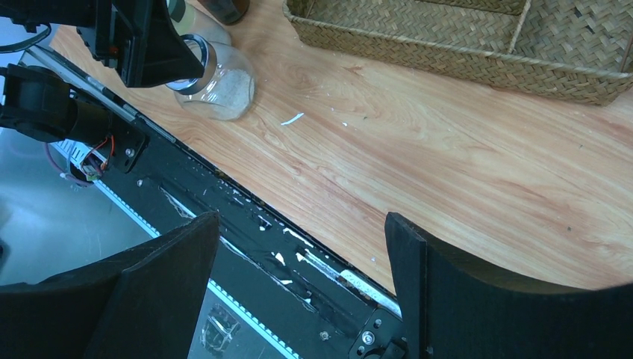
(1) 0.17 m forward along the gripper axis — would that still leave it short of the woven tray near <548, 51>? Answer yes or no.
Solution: Yes
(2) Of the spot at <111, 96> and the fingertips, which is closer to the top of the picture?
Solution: The spot at <111, 96>
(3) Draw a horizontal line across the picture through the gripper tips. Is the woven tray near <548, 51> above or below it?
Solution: Above
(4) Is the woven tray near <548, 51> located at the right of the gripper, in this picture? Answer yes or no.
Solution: Yes
